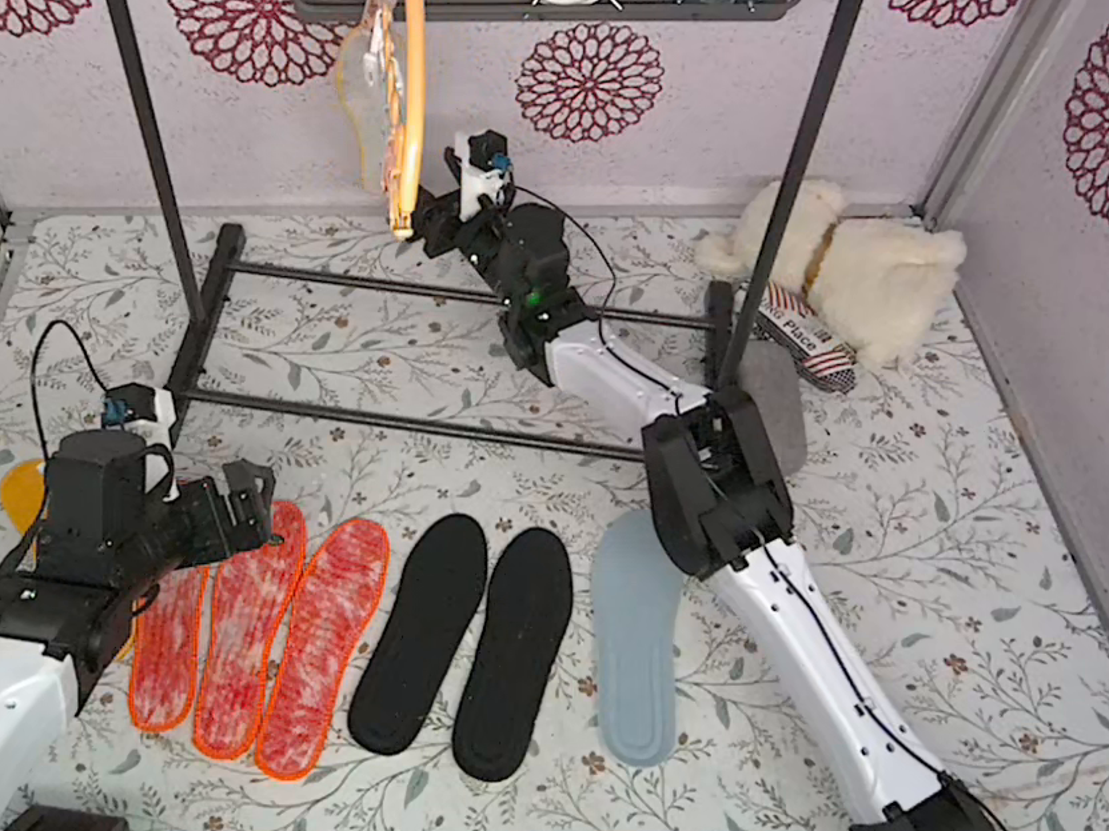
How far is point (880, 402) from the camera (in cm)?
106.2
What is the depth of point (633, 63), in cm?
112.9
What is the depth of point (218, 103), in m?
1.162
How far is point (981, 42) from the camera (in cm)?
109.9
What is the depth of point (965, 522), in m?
0.973
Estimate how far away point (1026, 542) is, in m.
0.962
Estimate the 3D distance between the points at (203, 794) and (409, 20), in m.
0.633
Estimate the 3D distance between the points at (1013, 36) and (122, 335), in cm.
103.2
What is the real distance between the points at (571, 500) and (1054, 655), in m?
0.445
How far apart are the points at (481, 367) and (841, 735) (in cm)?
51.3
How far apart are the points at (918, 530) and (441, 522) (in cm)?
46.7
